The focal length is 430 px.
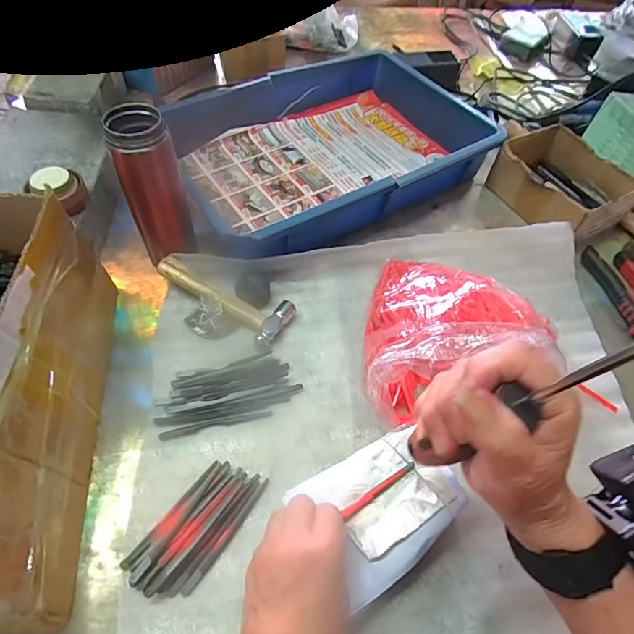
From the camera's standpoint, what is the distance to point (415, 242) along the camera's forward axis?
0.532m

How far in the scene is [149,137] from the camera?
396mm

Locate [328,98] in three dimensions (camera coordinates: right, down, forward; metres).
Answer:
(0.021, -0.376, 0.737)

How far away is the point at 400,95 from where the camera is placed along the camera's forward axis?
28.74 inches

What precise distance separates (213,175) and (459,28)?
731mm

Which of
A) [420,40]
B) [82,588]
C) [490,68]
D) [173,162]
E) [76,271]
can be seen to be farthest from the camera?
[420,40]

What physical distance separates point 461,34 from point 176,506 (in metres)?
1.067

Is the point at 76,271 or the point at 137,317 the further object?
the point at 137,317

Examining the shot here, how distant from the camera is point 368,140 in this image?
688 mm

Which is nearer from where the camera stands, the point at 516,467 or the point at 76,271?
the point at 516,467

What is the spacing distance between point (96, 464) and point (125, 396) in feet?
0.217

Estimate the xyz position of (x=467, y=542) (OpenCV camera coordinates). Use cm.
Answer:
(12.7, 19.0, 36.2)

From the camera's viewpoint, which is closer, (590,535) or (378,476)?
(590,535)

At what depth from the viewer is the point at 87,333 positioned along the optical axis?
0.398 m

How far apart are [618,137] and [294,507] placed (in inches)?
27.16

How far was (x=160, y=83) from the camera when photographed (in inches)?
28.43

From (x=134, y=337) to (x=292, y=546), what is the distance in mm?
289

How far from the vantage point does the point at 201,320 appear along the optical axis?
458 millimetres

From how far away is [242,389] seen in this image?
1.383 feet

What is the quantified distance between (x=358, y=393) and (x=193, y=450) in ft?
0.548

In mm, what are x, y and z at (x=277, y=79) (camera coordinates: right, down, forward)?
(-61, -368, 666)

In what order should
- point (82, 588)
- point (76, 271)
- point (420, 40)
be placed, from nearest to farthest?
point (82, 588), point (76, 271), point (420, 40)

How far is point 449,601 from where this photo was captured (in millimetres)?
343
